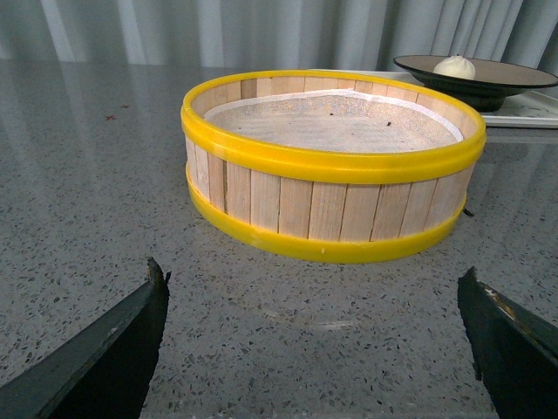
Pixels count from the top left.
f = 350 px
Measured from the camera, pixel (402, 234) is 7.8in away.
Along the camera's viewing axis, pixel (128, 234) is 8.6in out.
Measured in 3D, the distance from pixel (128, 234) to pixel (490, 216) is 10.0in.
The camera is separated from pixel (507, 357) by 3.2in.
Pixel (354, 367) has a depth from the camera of 5.8in.
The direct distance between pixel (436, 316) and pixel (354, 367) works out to 2.2in.
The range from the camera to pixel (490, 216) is 10.0in.
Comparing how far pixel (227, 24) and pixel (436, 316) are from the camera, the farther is pixel (227, 24).
